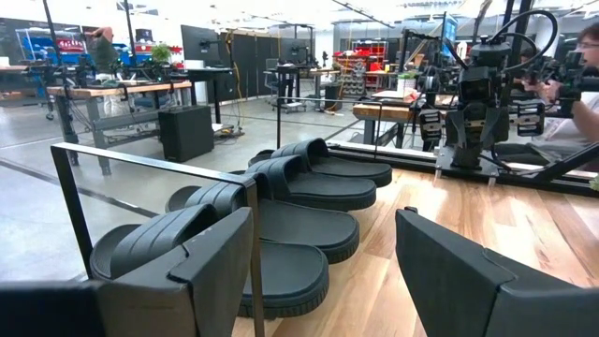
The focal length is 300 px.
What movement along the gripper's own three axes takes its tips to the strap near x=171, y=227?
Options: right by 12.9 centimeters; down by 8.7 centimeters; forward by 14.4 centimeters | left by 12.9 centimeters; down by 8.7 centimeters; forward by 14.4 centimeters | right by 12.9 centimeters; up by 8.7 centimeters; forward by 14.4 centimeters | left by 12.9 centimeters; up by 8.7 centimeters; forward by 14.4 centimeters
left by 12.9 centimeters; down by 8.7 centimeters; forward by 14.4 centimeters
